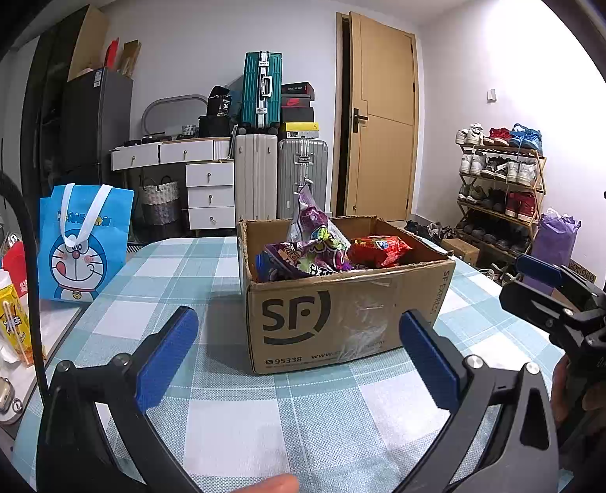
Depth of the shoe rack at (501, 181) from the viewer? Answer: 1.53 metres.
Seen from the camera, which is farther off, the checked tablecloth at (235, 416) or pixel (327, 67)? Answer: Pixel (327, 67).
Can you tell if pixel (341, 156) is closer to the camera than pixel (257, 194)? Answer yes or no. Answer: No.
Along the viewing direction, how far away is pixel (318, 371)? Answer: 0.22 metres.
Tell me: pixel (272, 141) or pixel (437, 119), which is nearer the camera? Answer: Pixel (272, 141).
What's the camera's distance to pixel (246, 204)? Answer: 1.99 metres.
